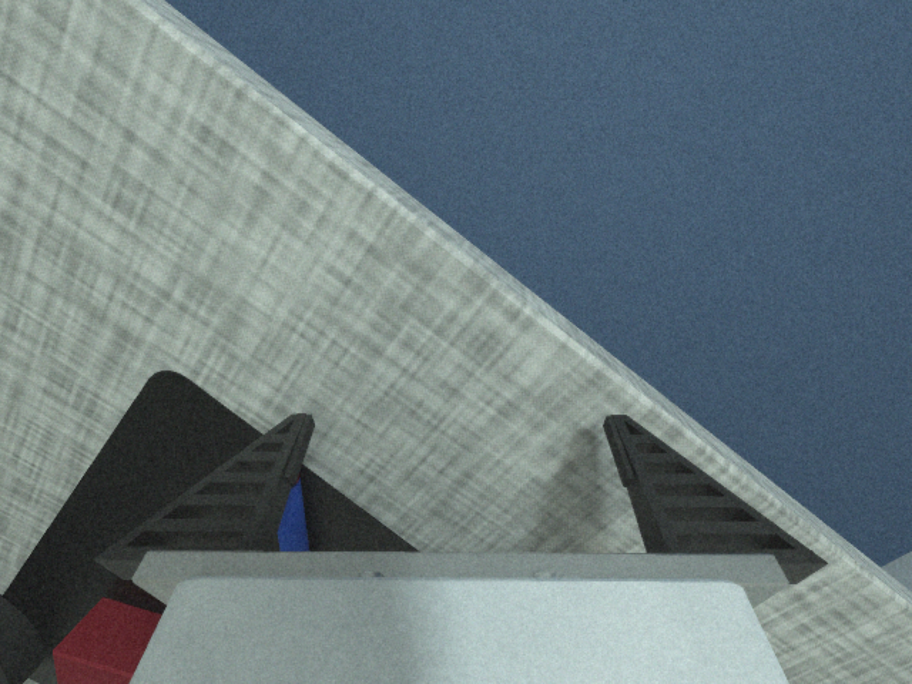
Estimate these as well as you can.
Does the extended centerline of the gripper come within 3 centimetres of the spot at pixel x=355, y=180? Nope.
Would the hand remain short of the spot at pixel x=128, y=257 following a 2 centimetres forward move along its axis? Yep.
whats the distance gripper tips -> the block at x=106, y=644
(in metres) Approx. 0.20 metres.
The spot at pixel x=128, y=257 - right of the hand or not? Nope.
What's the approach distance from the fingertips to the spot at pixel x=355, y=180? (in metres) Approx. 0.04 metres.
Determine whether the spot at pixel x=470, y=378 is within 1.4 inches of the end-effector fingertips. Yep.
